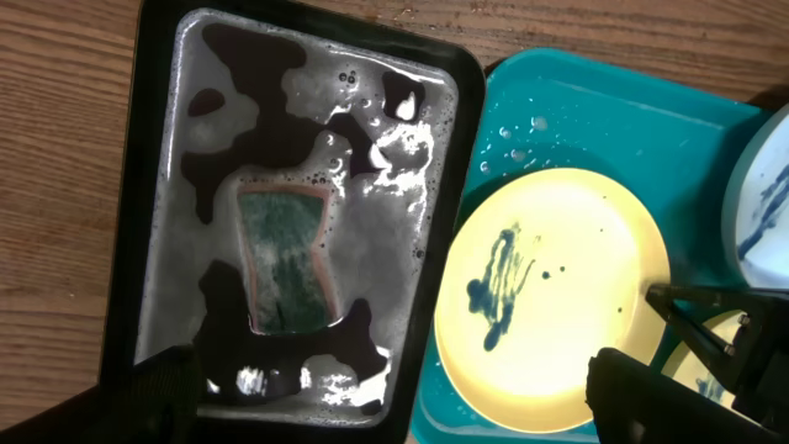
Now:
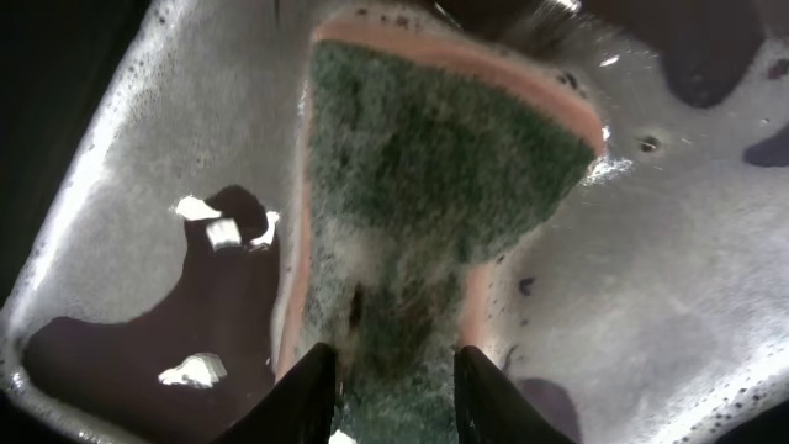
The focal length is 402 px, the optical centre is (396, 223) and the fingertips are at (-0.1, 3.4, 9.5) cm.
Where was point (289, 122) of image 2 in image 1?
[228, 229]
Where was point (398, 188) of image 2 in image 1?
[272, 226]
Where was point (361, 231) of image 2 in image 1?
[267, 245]
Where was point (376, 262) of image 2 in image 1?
[275, 254]
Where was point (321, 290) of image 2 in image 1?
[260, 273]
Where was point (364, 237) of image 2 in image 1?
[268, 247]
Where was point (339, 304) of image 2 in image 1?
[268, 274]
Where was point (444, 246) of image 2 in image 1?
[293, 241]
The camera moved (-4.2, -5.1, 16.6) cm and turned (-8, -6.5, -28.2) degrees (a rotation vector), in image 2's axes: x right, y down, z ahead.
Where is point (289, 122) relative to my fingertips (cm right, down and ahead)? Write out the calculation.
In image 1: (228, 229)
Lens distortion: small, but there's too little parallax to triangulate reliably
Depth ≈ 9.2 cm
Right of the camera = (x - centre x) * depth / focal length = (289 - 396) * 9.2 / 402 = -2.4 cm
Down from the camera = (y - centre y) * depth / focal length = (122 - 223) * 9.2 / 402 = -2.3 cm
From the fingertips = (right, down, depth) - fingertips = (-2.4, -2.3, 9.2) - (-0.1, 3.4, 9.5) = (-2.3, -5.7, -0.3) cm
Between the fingers? no
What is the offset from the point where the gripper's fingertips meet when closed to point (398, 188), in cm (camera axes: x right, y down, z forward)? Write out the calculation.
In image 1: (272, 226)
Lens distortion: too large to triangulate
Depth ≈ 7.7 cm
Right of the camera = (x - centre x) * depth / focal length = (398 - 396) * 7.7 / 402 = 0.0 cm
Down from the camera = (y - centre y) * depth / focal length = (188 - 223) * 7.7 / 402 = -0.7 cm
From the fingertips = (right, down, depth) - fingertips = (0.0, -0.7, 7.7) - (-0.1, 3.4, 9.5) = (0.1, -4.1, -1.8) cm
Between the fingers? no
